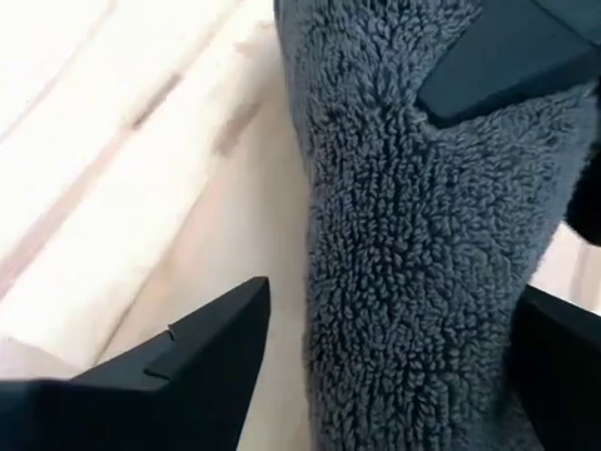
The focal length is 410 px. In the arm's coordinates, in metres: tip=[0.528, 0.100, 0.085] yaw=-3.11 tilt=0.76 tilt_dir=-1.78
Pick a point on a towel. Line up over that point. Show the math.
Towel: at (435, 252)
Going straight down, the gripper lands at: (386, 296)
Offset right in the image ≈ -0.002 m
Offset up in the image ≈ 0.002 m
Image right, in the arm's axes = (cos(yaw), sin(yaw)) = (cos(-3.11), sin(-3.11)) = (-1.000, -0.032)
Image up, in the arm's axes = (-sin(yaw), cos(yaw)) = (0.032, -1.000)
Move = offset right × image right + offset up × image up = -0.002 × (-1.000, -0.032) + 0.002 × (0.032, -1.000) = (0.002, -0.002) m
Target = tip + move = (0.528, 0.100) + (0.002, -0.002) = (0.530, 0.098) m
Distance to move = √(0.002² + (-0.002)²) = 0.003 m
Already lined up (within 0.02 m)? 0.003 < 0.02, so yes
